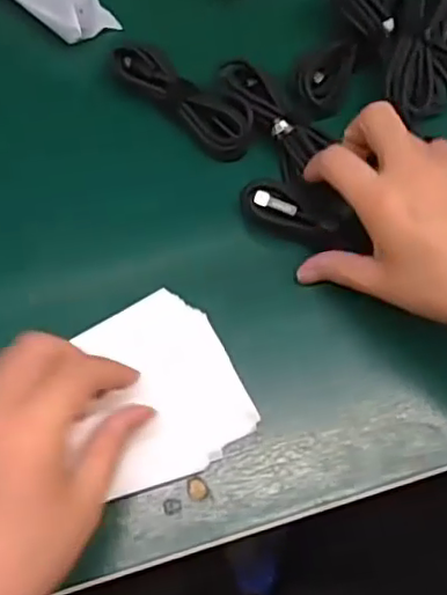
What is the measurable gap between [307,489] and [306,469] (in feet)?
0.034

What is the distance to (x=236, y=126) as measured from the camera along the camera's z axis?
424 mm

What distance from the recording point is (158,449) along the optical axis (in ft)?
1.195

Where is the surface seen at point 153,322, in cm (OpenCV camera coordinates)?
(-4.0, 1.4, 38.8)

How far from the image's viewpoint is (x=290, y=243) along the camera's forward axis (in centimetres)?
43.0

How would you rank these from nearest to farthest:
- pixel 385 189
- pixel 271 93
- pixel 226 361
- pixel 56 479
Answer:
pixel 56 479 < pixel 385 189 < pixel 226 361 < pixel 271 93

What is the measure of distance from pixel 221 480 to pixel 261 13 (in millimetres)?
362

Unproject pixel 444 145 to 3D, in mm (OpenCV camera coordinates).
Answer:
(125, -86, 388)

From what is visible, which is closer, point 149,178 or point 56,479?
point 56,479

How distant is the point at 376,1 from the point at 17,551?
0.384 meters

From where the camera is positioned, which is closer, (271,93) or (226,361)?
(226,361)

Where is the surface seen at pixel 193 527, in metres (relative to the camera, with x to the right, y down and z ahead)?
(-0.016, 0.122, 0.365)

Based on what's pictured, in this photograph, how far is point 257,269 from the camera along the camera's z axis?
1.454ft

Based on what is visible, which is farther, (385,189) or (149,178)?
(149,178)

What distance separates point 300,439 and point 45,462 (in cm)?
15.7

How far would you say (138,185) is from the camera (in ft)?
1.484

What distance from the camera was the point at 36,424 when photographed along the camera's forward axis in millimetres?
282

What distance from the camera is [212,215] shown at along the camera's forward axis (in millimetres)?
448

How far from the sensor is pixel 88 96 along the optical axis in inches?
18.05

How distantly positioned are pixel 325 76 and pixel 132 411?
0.863ft

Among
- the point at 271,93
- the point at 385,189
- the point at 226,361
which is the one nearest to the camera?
the point at 385,189

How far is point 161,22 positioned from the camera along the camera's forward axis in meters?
0.525

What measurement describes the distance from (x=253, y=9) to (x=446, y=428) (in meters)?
0.347
